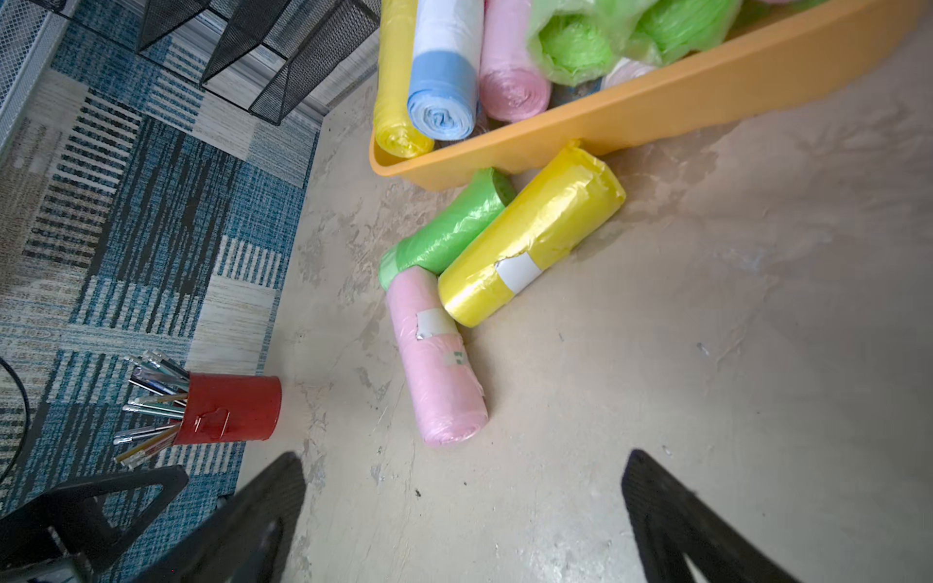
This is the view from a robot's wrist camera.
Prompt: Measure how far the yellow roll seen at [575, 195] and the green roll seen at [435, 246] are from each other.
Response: About 129 millimeters apart.

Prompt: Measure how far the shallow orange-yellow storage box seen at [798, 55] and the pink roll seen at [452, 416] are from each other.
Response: About 233 millimeters apart.

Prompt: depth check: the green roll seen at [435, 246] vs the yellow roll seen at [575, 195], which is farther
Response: The more distant is the green roll.

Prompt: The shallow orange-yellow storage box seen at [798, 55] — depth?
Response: Approximately 128 millimeters.

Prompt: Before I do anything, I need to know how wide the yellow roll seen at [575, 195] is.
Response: Just about 48 millimeters.

